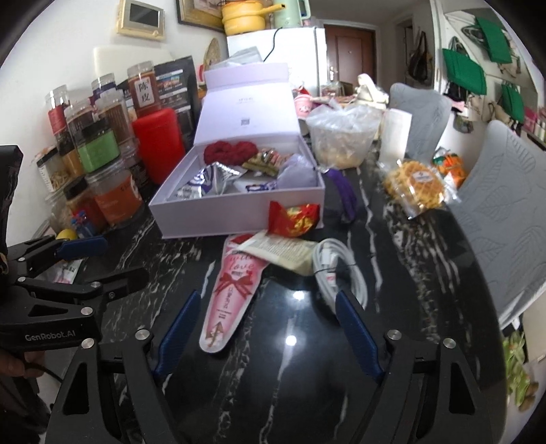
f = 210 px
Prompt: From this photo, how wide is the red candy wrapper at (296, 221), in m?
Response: 0.033 metres.

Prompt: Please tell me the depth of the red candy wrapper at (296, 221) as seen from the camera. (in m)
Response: 0.220 metres.

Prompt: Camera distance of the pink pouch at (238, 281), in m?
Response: 0.203 metres.

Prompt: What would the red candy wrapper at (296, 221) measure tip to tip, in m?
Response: 0.054 metres.

